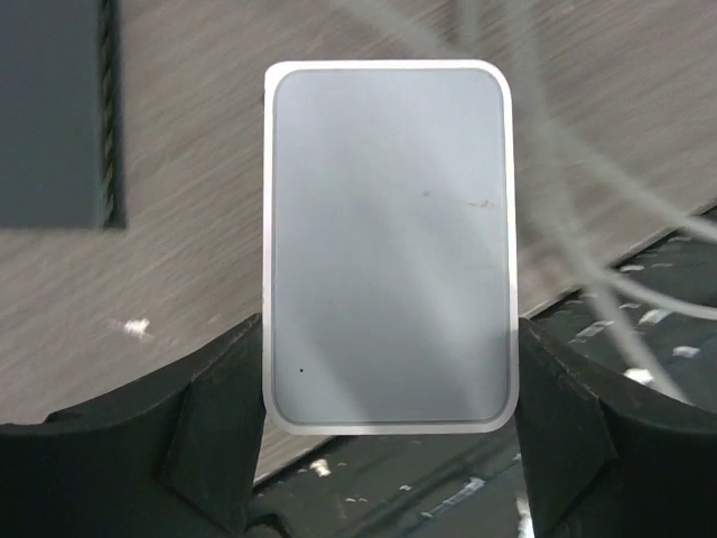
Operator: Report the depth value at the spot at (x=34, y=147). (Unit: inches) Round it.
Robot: 9
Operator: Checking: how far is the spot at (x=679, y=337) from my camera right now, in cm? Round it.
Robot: 25
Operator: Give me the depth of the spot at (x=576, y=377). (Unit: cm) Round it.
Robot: 9
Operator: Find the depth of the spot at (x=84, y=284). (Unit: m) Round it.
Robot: 0.25
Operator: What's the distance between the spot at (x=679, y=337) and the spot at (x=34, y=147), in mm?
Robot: 329
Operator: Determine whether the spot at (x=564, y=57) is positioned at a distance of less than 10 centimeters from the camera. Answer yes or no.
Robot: no
